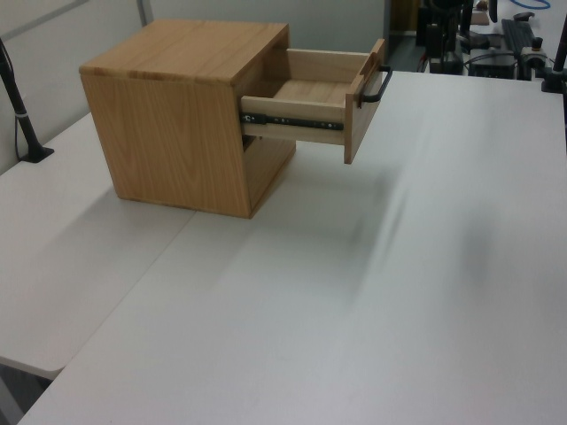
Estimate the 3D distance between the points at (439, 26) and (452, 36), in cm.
12.9
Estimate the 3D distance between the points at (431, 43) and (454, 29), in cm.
11.6
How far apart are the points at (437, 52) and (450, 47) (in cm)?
11.9
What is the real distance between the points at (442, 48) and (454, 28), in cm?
9.8
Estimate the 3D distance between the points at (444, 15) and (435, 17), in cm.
1.5
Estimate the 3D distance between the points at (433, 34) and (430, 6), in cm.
5.2
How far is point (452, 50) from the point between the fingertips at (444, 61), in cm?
4.1
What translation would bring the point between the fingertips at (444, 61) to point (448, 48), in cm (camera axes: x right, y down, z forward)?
1.5, -3.2, 2.2
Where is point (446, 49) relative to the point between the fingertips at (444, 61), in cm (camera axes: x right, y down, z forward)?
1.2, -3.1, 2.4
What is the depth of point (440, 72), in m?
1.00
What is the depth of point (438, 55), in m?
0.95
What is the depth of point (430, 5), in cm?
94.0
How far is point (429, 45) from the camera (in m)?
0.95
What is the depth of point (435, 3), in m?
0.93
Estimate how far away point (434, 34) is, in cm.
93.2
